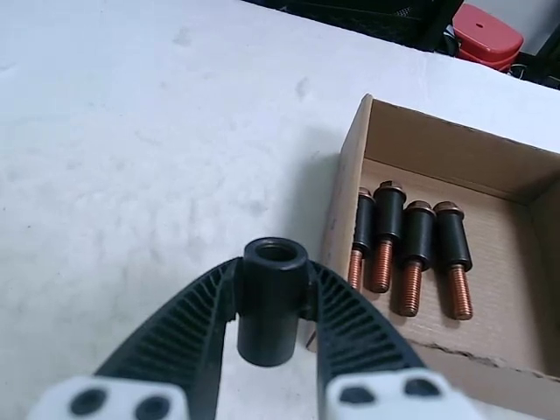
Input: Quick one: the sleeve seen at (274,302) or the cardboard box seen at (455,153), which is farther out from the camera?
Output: Probably the cardboard box.
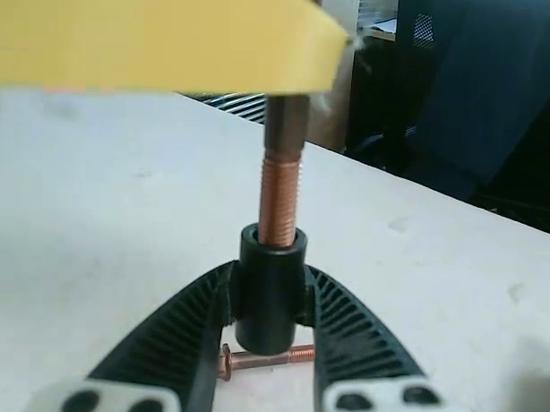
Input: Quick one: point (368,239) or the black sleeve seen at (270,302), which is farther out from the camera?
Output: Probably point (368,239).
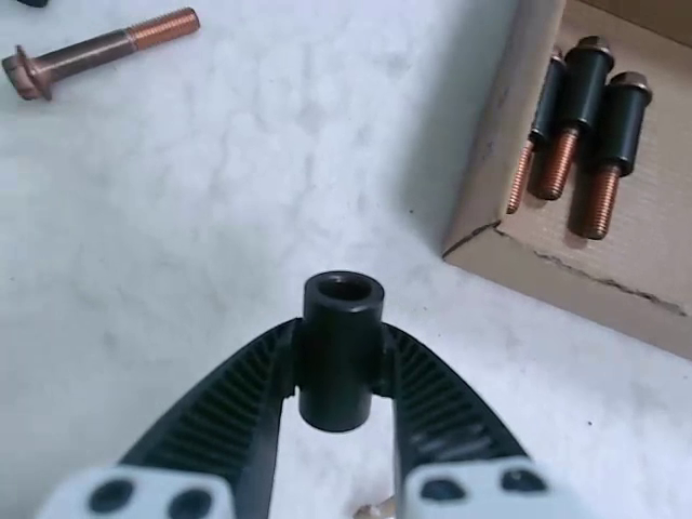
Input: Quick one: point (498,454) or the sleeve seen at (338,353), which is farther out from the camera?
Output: Probably the sleeve seen at (338,353).
